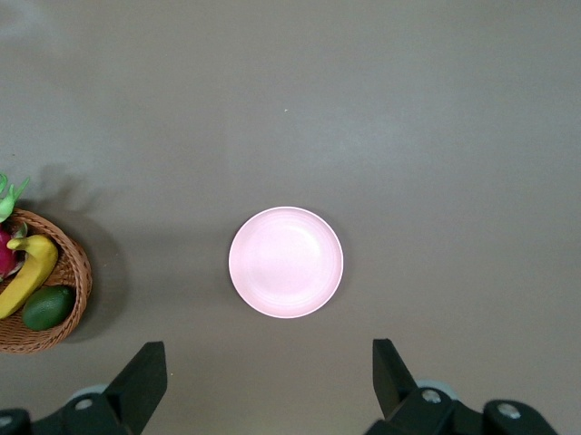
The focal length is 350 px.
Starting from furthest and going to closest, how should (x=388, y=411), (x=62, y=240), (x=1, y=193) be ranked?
(x=1, y=193) > (x=62, y=240) > (x=388, y=411)

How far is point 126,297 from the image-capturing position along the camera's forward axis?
2.078 feet

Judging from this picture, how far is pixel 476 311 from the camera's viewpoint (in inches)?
24.74

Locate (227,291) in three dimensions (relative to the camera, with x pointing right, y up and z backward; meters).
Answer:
(-0.117, -0.130, -0.630)

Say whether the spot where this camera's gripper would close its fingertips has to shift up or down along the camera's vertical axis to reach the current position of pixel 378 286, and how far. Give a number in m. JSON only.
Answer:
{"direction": "down", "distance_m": 0.061}

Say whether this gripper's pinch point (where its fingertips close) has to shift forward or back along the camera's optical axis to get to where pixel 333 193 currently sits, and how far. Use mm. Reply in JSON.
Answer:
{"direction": "forward", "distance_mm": 447}

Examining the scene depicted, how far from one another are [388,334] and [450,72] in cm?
46.9

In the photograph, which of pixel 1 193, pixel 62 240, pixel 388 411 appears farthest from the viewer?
pixel 1 193

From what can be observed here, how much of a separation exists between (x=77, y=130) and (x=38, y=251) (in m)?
0.21

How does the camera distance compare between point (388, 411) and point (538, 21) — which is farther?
point (538, 21)

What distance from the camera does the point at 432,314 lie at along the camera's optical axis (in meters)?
0.63

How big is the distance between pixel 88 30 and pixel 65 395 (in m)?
0.66

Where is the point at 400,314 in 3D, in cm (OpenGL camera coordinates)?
(19.4, -17.1, -63.0)

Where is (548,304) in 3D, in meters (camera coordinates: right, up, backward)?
(0.461, -0.153, -0.626)

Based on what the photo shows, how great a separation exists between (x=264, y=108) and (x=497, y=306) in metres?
0.54

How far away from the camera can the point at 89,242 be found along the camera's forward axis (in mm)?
624

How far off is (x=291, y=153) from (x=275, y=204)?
0.302 feet

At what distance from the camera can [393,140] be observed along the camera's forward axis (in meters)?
0.60

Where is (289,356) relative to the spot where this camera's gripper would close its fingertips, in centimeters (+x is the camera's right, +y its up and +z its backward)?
(0.4, -19.2, -47.6)

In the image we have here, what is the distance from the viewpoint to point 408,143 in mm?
601

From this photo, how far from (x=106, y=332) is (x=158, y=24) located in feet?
1.81

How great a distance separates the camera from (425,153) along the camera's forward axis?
60.3 cm

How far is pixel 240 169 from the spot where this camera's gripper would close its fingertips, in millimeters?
475

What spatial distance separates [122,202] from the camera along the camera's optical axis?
2.023ft

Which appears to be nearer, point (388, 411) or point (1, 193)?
point (388, 411)

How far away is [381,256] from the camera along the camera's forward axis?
620 mm
